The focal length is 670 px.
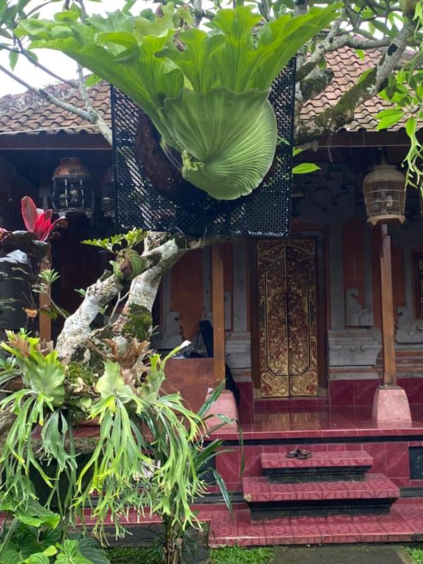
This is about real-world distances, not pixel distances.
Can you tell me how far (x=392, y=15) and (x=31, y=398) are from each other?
8.54ft

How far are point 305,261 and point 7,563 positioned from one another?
6.00 meters

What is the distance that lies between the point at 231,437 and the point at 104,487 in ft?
8.83

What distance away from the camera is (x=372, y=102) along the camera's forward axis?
6.55m

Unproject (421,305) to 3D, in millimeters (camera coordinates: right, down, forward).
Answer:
(2630, 293, 8173)

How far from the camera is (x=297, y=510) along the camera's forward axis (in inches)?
201

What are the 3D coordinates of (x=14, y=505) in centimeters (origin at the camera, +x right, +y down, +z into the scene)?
(-88, 100, 312)

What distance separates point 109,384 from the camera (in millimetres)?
2953

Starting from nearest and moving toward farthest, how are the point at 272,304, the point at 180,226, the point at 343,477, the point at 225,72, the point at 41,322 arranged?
1. the point at 225,72
2. the point at 180,226
3. the point at 343,477
4. the point at 41,322
5. the point at 272,304

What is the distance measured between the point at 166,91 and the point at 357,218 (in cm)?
657

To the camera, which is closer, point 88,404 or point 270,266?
point 88,404

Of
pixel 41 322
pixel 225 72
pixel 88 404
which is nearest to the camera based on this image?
pixel 225 72

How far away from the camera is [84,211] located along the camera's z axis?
6.33 metres

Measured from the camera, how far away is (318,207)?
8.21 meters

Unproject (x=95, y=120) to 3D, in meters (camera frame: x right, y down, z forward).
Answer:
(-0.56, -0.79, 3.32)

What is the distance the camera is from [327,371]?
8256mm

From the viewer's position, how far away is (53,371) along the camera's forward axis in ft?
9.92

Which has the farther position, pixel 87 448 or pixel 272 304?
pixel 272 304

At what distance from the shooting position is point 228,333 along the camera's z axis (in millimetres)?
8258

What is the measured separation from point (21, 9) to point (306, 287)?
5.71 m

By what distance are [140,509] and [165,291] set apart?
5.37 m

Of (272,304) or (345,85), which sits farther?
(272,304)

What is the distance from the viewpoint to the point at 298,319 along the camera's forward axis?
332 inches
